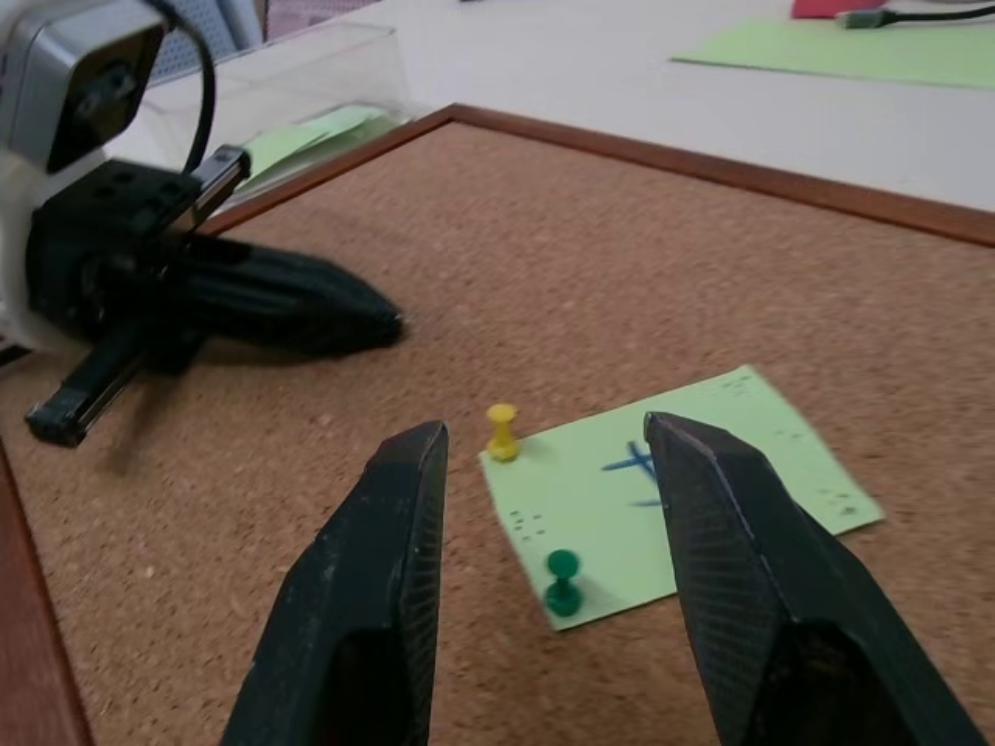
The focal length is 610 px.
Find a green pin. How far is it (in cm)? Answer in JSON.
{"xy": [565, 597], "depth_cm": 12.3}
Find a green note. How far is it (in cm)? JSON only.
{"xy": [576, 493], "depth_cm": 14.4}
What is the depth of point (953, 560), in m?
0.12
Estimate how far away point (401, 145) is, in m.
0.34
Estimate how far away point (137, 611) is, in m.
0.14
